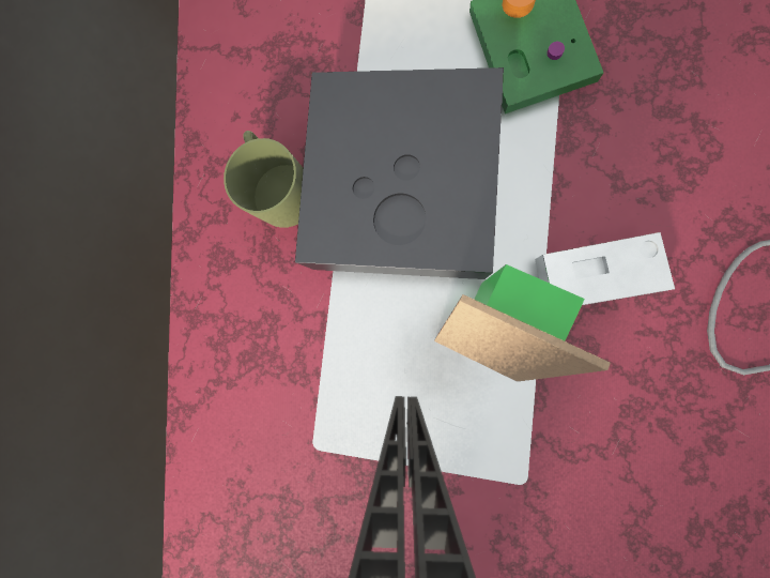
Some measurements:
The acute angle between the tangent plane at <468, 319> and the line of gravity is 13 degrees.
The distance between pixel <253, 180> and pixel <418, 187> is 8 inches.
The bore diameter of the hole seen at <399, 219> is 2 inches.
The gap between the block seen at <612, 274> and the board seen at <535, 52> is 7 inches.
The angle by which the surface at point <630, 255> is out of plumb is 90 degrees.
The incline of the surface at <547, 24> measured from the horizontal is 0 degrees.
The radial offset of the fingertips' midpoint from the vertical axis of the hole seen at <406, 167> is 8 inches.
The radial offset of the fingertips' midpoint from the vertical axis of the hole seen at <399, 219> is 5 inches.
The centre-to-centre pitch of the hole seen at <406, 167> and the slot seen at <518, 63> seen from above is 7 inches.
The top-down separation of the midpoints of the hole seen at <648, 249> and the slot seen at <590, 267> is 2 inches.
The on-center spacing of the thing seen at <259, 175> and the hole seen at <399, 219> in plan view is 6 inches.
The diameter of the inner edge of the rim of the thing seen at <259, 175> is 3 inches.
